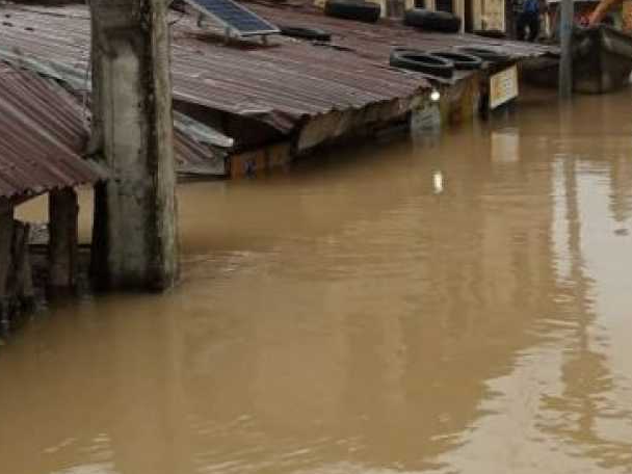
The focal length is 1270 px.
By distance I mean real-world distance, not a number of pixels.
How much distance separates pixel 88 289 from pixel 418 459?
13.9ft

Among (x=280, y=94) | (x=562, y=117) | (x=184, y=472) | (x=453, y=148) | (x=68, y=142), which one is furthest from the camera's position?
(x=562, y=117)

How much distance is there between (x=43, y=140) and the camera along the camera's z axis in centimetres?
849

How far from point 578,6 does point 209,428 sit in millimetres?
40815

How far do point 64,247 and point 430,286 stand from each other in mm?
2757

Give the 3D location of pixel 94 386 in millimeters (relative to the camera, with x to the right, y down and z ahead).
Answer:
(-1293, 865, 7471)

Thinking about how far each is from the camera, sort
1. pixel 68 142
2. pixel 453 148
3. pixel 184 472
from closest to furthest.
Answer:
pixel 184 472 → pixel 68 142 → pixel 453 148

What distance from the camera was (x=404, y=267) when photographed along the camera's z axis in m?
10.3

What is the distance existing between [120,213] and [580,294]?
3398 millimetres

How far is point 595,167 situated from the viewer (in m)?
16.0

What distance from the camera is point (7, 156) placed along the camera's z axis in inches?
308

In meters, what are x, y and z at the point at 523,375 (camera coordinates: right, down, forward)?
(1.19, 0.79, 7.34)

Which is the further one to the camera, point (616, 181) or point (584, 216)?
point (616, 181)

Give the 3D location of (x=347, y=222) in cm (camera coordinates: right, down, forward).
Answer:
(31, -14, 1237)

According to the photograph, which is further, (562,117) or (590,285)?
(562,117)

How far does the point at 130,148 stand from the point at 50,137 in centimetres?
63

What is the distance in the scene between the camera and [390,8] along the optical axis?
24017 mm

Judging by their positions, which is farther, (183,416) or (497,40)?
(497,40)

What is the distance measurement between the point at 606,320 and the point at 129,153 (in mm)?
3505

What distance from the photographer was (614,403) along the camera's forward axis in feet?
22.0

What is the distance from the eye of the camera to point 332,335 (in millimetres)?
8345

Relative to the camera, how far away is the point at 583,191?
1408 cm

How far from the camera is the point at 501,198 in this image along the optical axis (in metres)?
13.8
